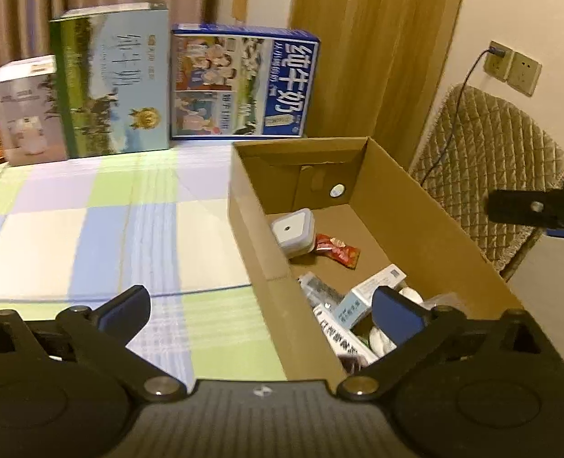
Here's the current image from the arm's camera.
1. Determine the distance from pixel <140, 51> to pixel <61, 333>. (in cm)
~52 cm
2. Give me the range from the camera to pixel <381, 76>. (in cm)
Depth: 78 cm.
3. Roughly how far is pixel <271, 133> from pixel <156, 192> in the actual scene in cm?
~28 cm
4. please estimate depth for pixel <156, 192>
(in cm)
The camera is 51 cm from pixel <156, 192>.
